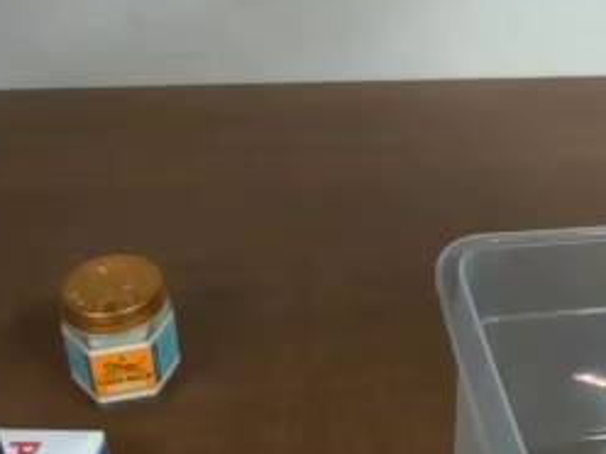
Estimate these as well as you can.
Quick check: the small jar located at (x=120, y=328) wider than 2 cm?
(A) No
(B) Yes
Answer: B
